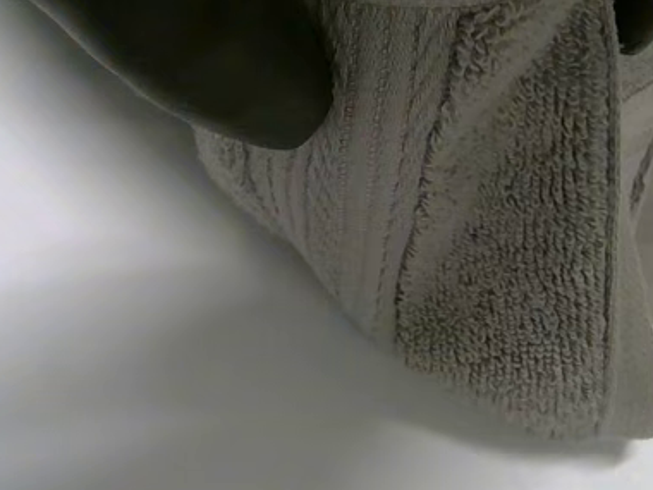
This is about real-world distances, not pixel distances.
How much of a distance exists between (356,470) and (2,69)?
0.161 metres

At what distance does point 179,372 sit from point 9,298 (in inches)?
1.86

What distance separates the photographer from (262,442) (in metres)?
0.186

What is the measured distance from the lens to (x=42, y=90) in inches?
8.35

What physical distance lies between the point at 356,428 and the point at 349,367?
0.018m

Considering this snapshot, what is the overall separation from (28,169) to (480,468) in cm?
16.3

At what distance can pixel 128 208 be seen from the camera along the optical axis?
203 mm

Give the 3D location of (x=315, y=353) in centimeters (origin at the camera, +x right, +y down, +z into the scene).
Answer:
(-0.3, 3.2, 20.4)

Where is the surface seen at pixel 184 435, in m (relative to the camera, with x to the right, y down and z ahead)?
(-0.036, 0.049, 0.179)

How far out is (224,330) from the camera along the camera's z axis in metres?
0.196

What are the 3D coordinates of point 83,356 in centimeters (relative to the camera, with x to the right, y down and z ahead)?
(-6.2, 2.8, 17.8)

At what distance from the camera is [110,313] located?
0.186 metres

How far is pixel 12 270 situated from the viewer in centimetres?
18.2

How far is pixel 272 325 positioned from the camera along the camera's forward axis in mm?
203

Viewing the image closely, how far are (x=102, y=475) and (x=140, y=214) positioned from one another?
0.244 ft

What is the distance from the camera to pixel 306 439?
19.2 cm

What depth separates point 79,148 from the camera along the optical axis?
8.14 inches

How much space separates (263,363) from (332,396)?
2.2cm
